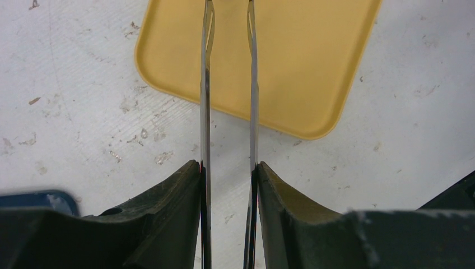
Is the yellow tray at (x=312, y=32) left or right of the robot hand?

Right

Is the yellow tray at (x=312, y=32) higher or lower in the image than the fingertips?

Higher

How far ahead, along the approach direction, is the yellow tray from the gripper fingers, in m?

About 0.170 m

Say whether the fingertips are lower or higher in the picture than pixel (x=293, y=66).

Lower

